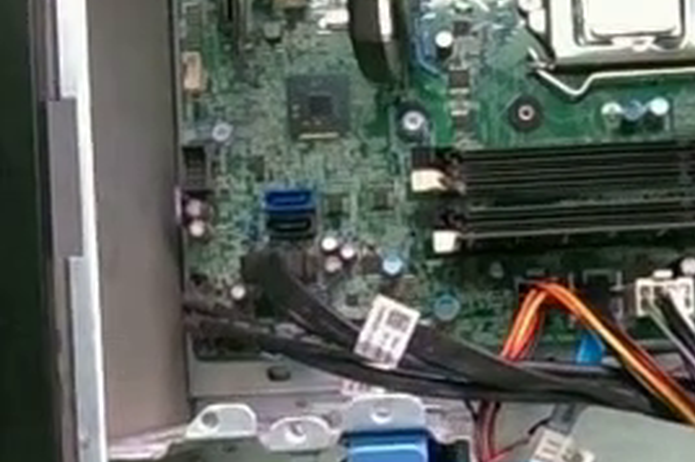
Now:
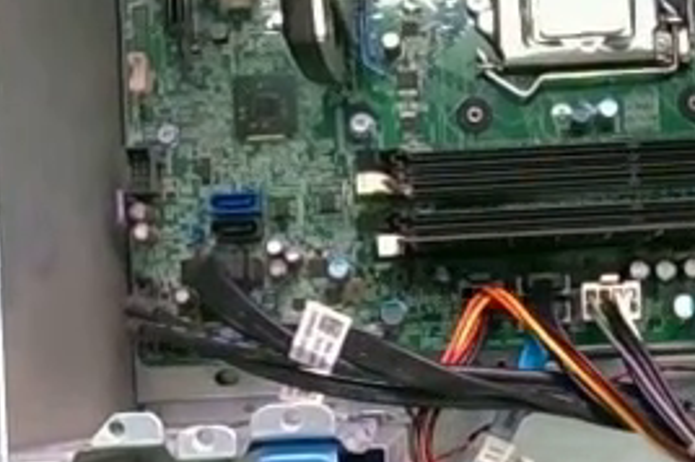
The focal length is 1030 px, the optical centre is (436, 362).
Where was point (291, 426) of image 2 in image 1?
[382, 418]
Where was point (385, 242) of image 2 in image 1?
[441, 239]
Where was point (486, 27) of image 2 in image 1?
[537, 26]
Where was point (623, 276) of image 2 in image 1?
[675, 272]
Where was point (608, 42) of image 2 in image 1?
[658, 42]
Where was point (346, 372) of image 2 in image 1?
[411, 367]
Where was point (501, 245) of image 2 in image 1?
[556, 241]
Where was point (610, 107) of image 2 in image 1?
[660, 106]
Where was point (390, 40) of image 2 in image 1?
[442, 39]
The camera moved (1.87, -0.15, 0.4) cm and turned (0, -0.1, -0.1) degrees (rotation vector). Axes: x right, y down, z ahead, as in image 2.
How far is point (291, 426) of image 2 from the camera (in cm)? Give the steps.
Same point in image 1: (382, 418)
Lens distortion: small
Corrected for the turn = (382, 418) rotated by (0, 0.1, 0.1) degrees = (384, 418)
Parallax in x = 384 - 291 = 93 px
Pixels from centre = 384 - 436 = -52 px
Depth = (focal length × move right - pixels from centre × move ahead) / parallax = (1030 × 1.87 - (-52) × 0.4) / 93 = (1926.1 - (-20.8)) / 93 = 1946.9 / 93 = 20.9 cm
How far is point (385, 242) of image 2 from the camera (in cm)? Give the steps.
Same point in image 1: (441, 239)
Lens distortion: small
Corrected for the turn = (441, 239) rotated by (0, 0.1, 0.1) degrees = (443, 239)
Parallax in x = 443 - 385 = 58 px
Pixels from centre = 443 - 436 = 7 px
Depth = (focal length × move right - pixels from centre × move ahead) / parallax = (1030 × 1.87 - 7 × 0.4) / 58 = (1926.1 - 2.8) / 58 = 1923.3 / 58 = 33.2 cm
